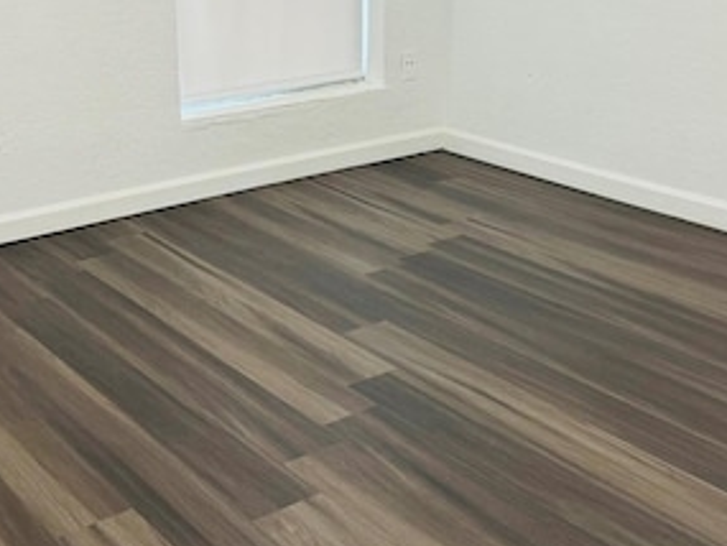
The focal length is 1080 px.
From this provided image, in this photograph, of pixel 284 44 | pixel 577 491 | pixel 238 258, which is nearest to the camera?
pixel 577 491

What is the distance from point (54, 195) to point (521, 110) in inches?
70.5

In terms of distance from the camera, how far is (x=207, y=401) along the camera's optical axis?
2.48 metres

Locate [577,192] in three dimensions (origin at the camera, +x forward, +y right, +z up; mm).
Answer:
(3972, 778, 298)

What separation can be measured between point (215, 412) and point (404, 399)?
0.43 m

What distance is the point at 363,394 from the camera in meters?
2.53

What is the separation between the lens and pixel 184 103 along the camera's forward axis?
3798 millimetres

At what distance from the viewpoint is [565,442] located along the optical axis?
235 centimetres

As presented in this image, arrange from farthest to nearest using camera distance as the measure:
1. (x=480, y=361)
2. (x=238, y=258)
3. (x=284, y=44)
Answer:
(x=284, y=44), (x=238, y=258), (x=480, y=361)

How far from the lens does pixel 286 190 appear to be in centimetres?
398

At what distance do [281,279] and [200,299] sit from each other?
270mm

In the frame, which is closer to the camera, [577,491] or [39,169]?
[577,491]

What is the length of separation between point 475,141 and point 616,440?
2181 millimetres

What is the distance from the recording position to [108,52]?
3451mm

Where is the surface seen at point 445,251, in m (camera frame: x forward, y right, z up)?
(3.40, 0.25, 0.07)

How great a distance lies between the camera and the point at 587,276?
3.21 m

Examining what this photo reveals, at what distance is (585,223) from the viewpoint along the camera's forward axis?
3.66m

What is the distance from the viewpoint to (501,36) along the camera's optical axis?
4137 mm

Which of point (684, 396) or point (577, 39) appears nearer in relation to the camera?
point (684, 396)

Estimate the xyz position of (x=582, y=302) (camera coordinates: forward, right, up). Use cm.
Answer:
(304, 60, -7)

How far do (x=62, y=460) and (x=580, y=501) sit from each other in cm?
104

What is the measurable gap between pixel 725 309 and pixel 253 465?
1.44 metres

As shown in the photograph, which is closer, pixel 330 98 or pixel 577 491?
pixel 577 491
